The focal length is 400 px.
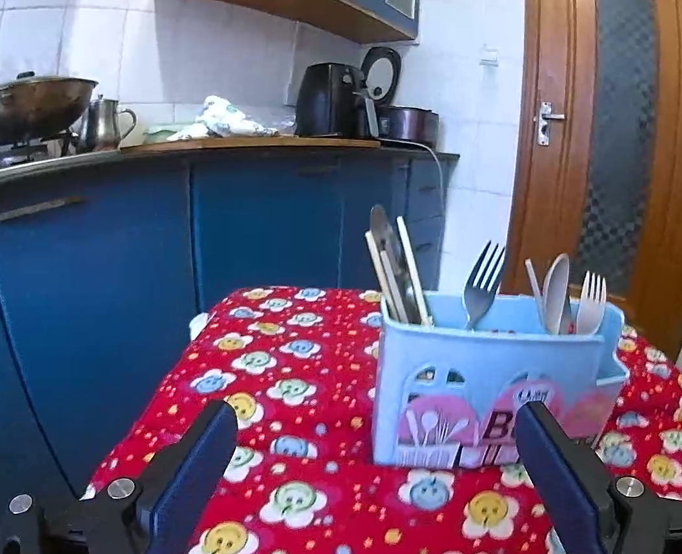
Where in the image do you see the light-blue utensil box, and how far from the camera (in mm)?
[491, 371], 226 mm

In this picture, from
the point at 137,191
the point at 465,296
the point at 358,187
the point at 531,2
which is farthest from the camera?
the point at 531,2

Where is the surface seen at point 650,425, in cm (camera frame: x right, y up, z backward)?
(29.4, -14.1, -27.7)

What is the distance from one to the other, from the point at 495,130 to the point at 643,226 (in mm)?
723

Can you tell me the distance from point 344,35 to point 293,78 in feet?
1.207

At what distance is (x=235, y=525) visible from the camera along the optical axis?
0.199 metres

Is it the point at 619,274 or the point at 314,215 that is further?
the point at 619,274

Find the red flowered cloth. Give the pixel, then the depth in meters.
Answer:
[375, 552], 0.184 meters

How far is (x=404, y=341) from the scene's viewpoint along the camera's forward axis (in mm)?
228

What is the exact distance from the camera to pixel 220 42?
3.754ft

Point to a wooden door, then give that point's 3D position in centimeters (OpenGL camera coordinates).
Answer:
(614, 126), at (102.4, 59.7, -118.2)

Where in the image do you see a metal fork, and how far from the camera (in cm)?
(482,278), 27.2 cm

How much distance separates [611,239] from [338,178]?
110.0 cm

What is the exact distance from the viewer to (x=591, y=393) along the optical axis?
0.760ft

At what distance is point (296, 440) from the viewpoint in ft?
0.961

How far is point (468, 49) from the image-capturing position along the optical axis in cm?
145.0

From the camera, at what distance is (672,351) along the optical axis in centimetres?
120.2

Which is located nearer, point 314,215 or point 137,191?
point 137,191

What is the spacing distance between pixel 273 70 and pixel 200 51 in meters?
0.338

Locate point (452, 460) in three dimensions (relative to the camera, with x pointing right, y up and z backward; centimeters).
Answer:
(7.7, -12.9, -25.1)

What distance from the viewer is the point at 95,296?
57.2 cm
